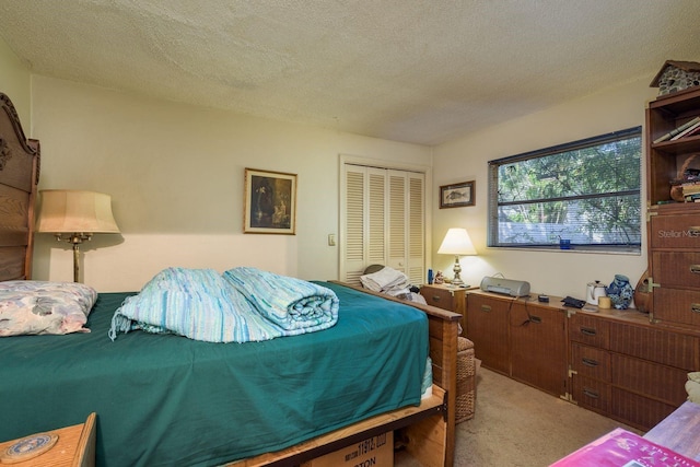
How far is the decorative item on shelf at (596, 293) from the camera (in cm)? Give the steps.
Edge pixels: (597, 280), (597, 305)
Real span ≈ 19.9 cm
Span in pixels = 305 - 280 = 25 px
Focal length ≈ 310 px
Distance from the camera = focal length · real span / span in pixels = 310 · 19.9 / 25 = 246.8 cm
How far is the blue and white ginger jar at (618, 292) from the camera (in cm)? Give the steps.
Edge pixels: (619, 274), (619, 309)
Real span ≈ 26.1 cm
Span in pixels = 309 - 274 = 35 px
Distance from the camera = focal length · real span / span in pixels = 310 · 26.1 / 35 = 231.2 cm
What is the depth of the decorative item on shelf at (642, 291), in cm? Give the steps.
Edge pixels: (645, 270), (647, 313)
Real span ≈ 30.2 cm
Span in pixels = √((647 - 645)² + (313 - 270)²) = 43 px
Distance from the camera = focal length · real span / span in pixels = 310 · 30.2 / 43 = 217.7 cm
